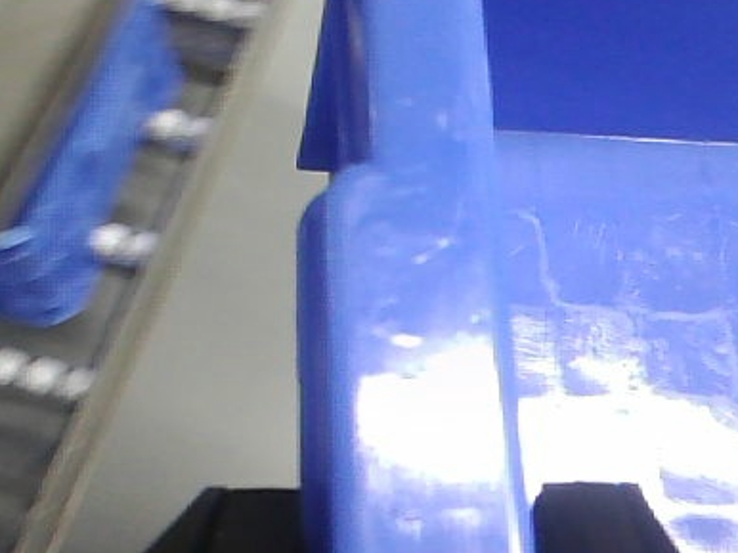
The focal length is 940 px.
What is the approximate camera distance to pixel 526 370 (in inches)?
12.12

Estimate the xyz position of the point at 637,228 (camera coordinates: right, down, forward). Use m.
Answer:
(0.084, -0.015, 0.294)

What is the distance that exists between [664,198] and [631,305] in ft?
0.12

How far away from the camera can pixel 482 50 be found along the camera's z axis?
0.12m

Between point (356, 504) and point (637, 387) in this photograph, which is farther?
point (637, 387)

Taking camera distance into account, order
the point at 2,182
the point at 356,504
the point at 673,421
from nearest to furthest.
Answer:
the point at 356,504 → the point at 673,421 → the point at 2,182

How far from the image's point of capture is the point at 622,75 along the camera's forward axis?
292 millimetres

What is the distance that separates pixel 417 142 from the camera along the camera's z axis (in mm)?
105

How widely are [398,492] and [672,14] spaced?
222mm

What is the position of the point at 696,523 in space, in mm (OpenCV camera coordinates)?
(99, 74, 283)

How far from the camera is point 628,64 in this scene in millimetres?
289

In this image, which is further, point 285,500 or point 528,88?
point 528,88

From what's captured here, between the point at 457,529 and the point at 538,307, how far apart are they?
21.9cm

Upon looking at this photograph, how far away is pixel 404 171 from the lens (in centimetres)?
10.3

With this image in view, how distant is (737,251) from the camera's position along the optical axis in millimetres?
300

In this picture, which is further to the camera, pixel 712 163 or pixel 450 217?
pixel 712 163

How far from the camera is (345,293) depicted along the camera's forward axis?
97mm

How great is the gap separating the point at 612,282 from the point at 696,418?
0.157 feet

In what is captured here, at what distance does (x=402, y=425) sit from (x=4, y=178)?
1.071 ft

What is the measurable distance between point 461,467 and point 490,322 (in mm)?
16

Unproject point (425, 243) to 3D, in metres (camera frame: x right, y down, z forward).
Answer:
(0.006, -0.003, 0.100)

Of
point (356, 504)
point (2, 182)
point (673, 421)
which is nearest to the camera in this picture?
point (356, 504)

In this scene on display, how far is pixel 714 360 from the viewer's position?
0.28 m
